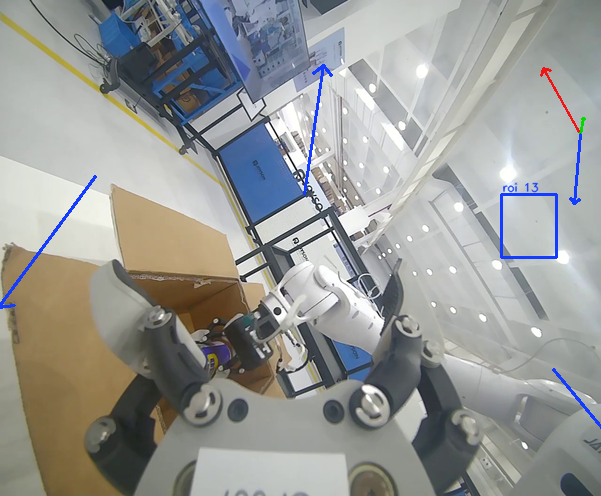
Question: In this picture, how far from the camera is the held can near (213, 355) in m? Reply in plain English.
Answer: The depth of the held can near (213, 355) is 0.35 meters.

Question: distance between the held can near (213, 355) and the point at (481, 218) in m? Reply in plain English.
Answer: The 3D distance between the held can near (213, 355) and the point at (481, 218) comes to 5.95 meters.

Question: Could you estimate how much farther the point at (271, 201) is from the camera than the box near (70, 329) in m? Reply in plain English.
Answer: The point at (271, 201) is more remote from the camera than the box near (70, 329) by 3.21 meters.

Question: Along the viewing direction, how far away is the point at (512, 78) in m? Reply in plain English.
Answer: By my estimate, the point at (512, 78) is 3.08 meters from the camera.

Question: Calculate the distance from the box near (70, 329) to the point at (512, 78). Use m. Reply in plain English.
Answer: The Euclidean distance from the box near (70, 329) to the point at (512, 78) measures 5.43 meters.

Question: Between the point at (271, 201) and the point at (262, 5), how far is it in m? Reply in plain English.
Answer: The actual distance between the point at (262, 5) and the point at (271, 201) is close to 2.09 meters.

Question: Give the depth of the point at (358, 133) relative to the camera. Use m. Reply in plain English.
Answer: The camera sees the point at (358, 133) at a depth of 5.28 meters.

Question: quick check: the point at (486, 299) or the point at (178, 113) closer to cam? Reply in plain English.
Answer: In this photo, of the point at (486, 299) and the point at (178, 113), the one closer to the camera is the point at (178, 113).

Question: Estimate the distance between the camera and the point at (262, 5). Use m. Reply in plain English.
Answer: The camera sees the point at (262, 5) at a depth of 1.80 meters.

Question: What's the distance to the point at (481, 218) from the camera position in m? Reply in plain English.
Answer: The camera sees the point at (481, 218) at a depth of 4.51 meters.

